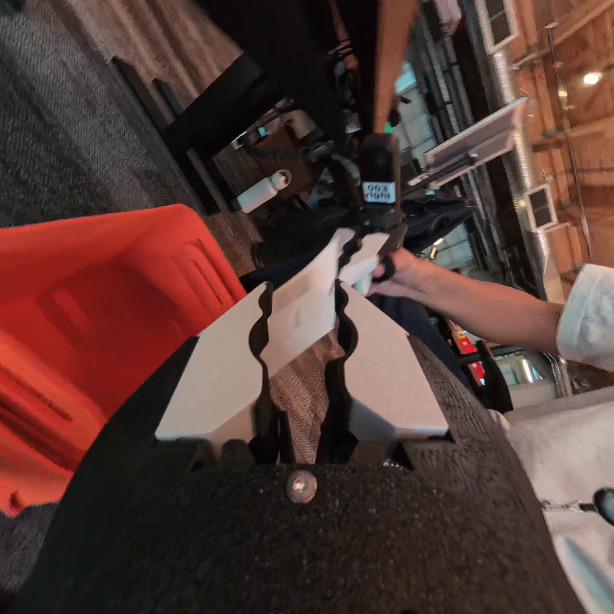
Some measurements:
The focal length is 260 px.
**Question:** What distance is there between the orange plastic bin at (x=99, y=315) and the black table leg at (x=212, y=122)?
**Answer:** 77.0 cm

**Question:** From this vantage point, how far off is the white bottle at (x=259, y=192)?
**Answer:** 124.0 cm

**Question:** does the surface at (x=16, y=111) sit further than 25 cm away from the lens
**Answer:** yes

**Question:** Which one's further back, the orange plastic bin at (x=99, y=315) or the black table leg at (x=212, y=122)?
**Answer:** the black table leg

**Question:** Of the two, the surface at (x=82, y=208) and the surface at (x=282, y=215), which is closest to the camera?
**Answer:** the surface at (x=82, y=208)

